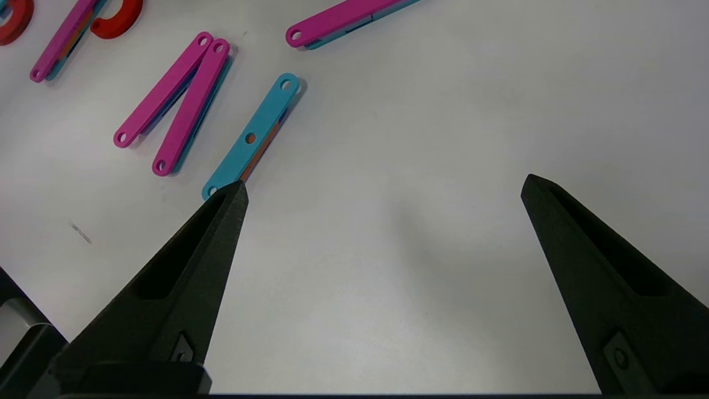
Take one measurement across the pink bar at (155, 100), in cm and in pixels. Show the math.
Physical size ≈ 12.9 cm
Opposite edges: (117, 146), (210, 35)
Size in the image = √((210 - 117)² + (146 - 35)²) = 145 px
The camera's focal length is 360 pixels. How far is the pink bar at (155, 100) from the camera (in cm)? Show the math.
Distance from the camera = focal length × physical size / size in the image = 360 × 12.9 / 145 = 32.0 cm
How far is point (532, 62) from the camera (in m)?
0.244
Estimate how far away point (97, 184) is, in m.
0.329
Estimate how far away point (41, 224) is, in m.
0.339
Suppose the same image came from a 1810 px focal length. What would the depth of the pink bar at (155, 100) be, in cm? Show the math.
Distance from the camera = focal length × physical size / size in the image = 1810 × 12.9 / 145 = 161.0 cm
